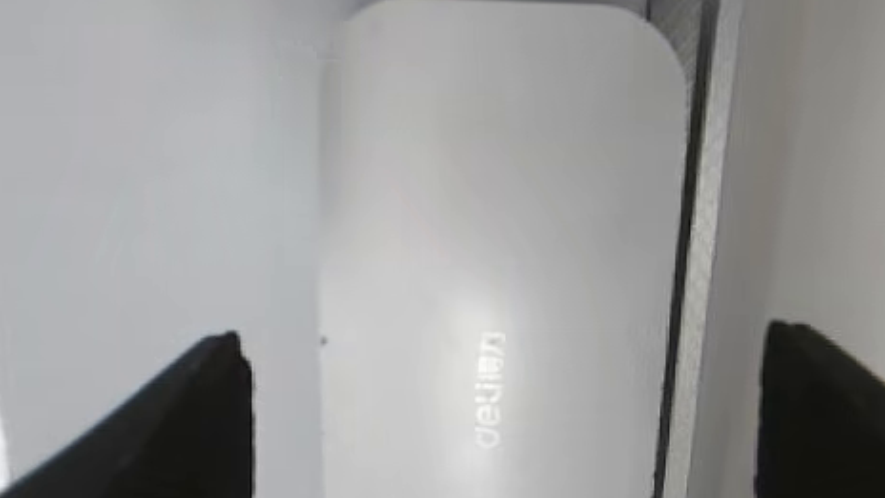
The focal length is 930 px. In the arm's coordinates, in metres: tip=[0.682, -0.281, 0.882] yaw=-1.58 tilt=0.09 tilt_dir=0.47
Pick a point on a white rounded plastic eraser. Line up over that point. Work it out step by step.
White rounded plastic eraser: at (502, 166)
Going straight down, the gripper lands at: (506, 258)
Error right in the image ≈ 0.000 m
Error up in the image ≈ 0.016 m
Image right, in the arm's axes = (cos(yaw), sin(yaw)) = (cos(-1.58), sin(-1.58)) = (-0.009, -1.000)
Image up, in the arm's axes = (-sin(yaw), cos(yaw)) = (1.000, -0.009)
Move = error right × image right + error up × image up = 0.000 × (-0.009, -1.000) + 0.016 × (1.000, -0.009) = (0.016, 0.000) m
Target = tip + move = (0.682, -0.281) + (0.016, 0.000) = (0.698, -0.281) m
Length of the move = √(0.016² + 0.000²) = 0.016 m
Already lined up (within 0.02 m)? 0.016 < 0.02, so yes
